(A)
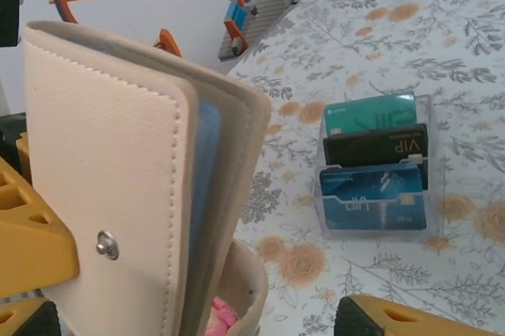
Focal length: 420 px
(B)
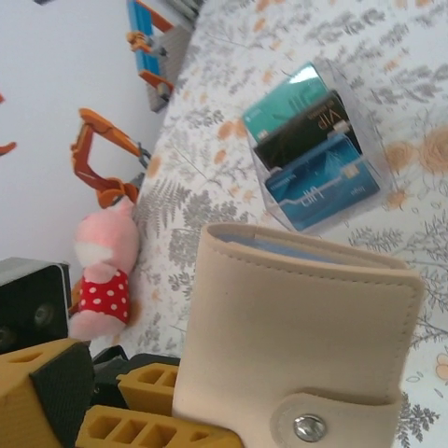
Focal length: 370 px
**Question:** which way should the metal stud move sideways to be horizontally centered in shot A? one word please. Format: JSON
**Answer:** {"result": "right"}

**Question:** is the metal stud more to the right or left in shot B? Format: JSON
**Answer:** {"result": "right"}

